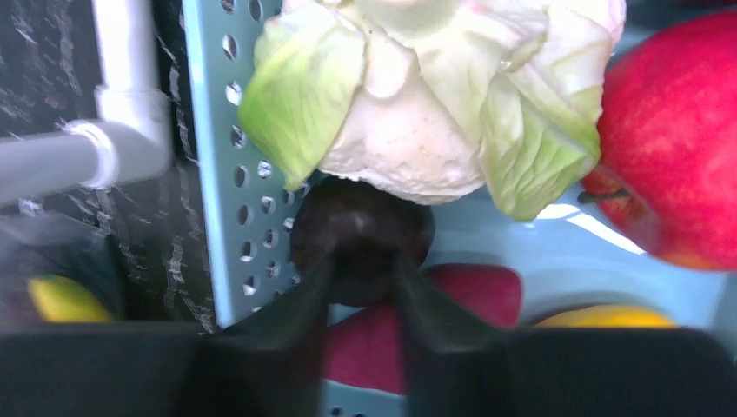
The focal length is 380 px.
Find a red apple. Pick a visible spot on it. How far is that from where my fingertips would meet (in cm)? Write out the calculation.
Where the fingertips would meet: at (364, 260), depth ≈ 14.9 cm
Red apple: at (668, 117), depth ≈ 10.0 cm
Forward = object depth - fingertip depth = 10.0 - 14.9 = -4.9 cm
Right of the fingertips ≈ 8.3 cm
Down from the fingertips ≈ -4.5 cm
Total distance = sqrt(forward^2 + right^2 + down^2) = sqrt((-4.9)^2 + 8.3^2 + (-4.5)^2) = 10.6 cm
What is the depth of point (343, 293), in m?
0.158
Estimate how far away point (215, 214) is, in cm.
13.2
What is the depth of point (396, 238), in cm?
14.9
